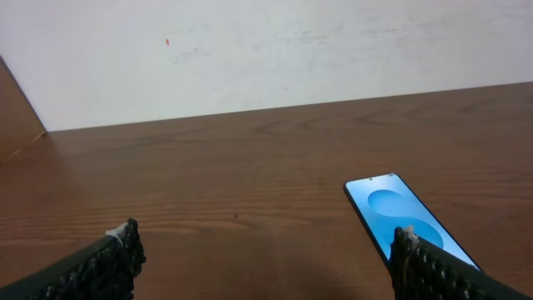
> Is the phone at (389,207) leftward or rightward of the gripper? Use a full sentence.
To bring the tool in line with the phone at (389,207), nudge it right.
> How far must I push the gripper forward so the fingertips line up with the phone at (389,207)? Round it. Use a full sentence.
Projected onto the approach axis, the distance from the fingertips to the phone at (389,207) comes to 7 inches.
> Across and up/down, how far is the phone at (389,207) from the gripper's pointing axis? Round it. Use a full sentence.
Move the gripper 5 inches to the right and 5 inches down.
